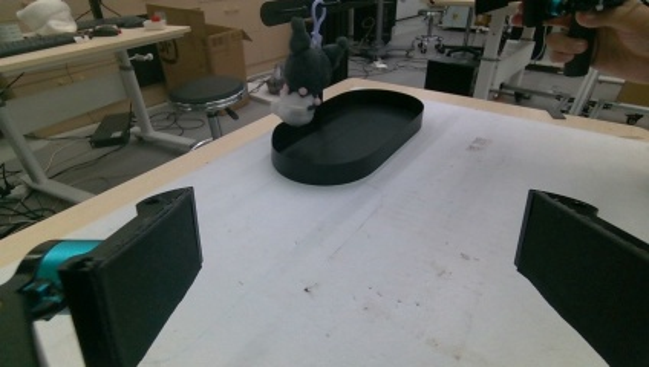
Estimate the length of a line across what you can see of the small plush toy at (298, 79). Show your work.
True size ≈ 11.6 cm
Edge pixels: (282, 117), (318, 36)
Size in the image = √((318 − 282)² + (117 − 36)²) = 89 px
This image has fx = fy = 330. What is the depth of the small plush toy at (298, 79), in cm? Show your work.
Distance from the camera = focal length × true size / size in the image = 330 × 11.6 / 89 = 43.0 cm
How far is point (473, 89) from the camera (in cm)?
202.4
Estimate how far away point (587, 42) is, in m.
0.347
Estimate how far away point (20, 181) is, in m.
1.545
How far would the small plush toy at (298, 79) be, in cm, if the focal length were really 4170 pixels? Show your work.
Distance from the camera = focal length × true size / size in the image = 4170 × 11.6 / 89 = 543.5 cm
